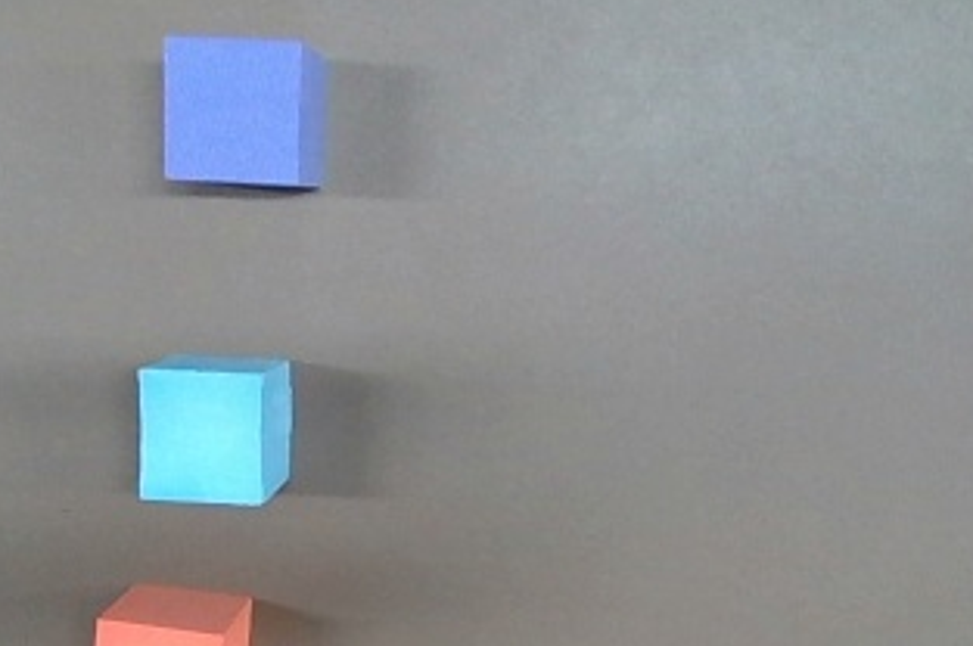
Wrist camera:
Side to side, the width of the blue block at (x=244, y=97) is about 2.7 inches.
